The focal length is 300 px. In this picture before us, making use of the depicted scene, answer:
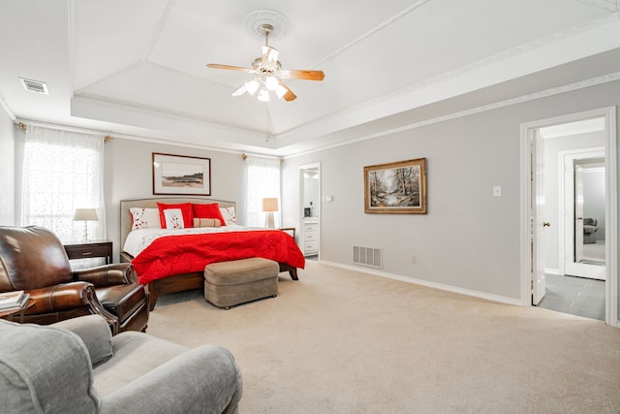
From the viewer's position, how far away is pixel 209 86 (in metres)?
4.41

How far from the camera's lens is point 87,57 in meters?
3.34

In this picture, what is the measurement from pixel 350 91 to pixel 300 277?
2.88 metres

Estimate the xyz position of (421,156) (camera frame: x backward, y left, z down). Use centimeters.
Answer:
(-434, -162, -73)

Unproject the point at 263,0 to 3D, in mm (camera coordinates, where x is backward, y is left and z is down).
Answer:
(-2691, 413, -1853)

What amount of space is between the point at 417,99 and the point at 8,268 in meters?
4.14

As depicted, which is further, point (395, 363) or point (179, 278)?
point (179, 278)

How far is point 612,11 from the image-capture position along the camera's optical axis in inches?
93.7

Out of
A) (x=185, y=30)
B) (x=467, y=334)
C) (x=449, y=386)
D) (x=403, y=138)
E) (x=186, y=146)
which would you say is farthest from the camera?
(x=186, y=146)

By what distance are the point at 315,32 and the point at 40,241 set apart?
10.2 feet

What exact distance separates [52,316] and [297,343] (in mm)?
1678

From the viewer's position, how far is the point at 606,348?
236 cm

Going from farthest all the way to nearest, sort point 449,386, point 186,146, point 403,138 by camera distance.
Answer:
point 186,146, point 403,138, point 449,386

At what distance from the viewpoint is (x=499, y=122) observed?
354 cm

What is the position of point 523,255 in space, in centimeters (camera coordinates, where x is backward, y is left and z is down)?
(-337, -240, 54)

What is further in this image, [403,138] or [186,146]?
[186,146]

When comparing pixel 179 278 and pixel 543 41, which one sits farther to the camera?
pixel 179 278

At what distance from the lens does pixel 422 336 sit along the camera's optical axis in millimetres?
2578

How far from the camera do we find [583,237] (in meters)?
5.62

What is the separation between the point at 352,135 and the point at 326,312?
3071mm

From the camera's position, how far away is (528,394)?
1806 millimetres

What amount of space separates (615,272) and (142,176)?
6.37m

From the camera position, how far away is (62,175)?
176 inches
